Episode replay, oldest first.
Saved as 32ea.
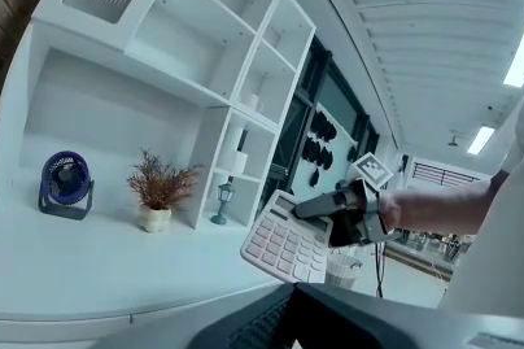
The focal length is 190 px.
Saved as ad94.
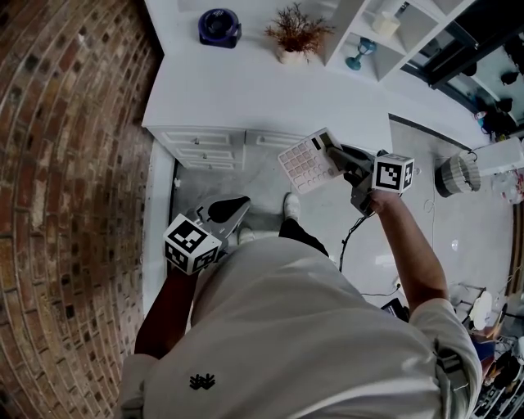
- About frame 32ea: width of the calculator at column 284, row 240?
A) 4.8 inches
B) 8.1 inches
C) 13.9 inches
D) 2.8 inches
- A
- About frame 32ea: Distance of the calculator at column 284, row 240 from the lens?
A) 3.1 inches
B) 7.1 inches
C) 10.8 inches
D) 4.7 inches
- C
